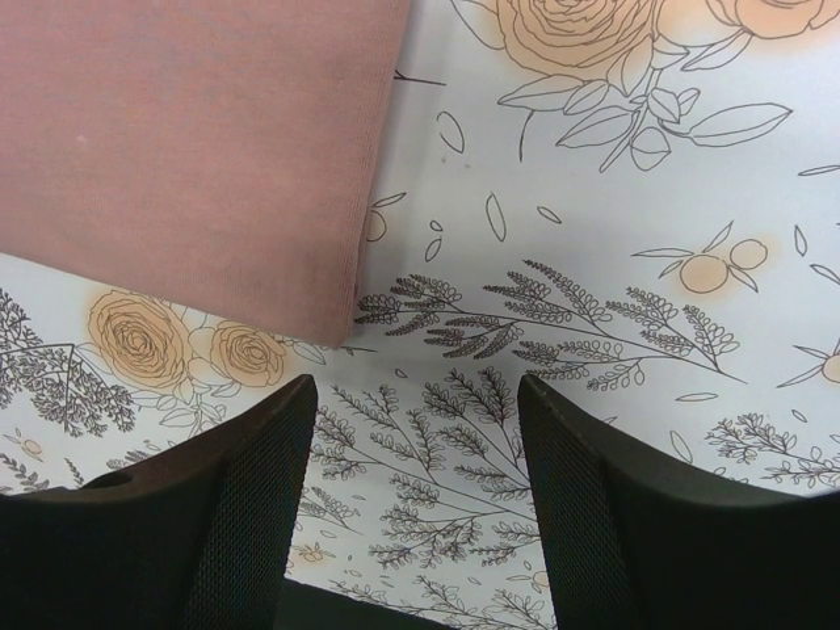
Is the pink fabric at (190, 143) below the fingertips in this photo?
No.
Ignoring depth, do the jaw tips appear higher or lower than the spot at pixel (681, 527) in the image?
Higher.
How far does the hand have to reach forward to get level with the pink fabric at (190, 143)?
Approx. 4.8 cm.
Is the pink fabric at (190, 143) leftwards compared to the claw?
Yes.
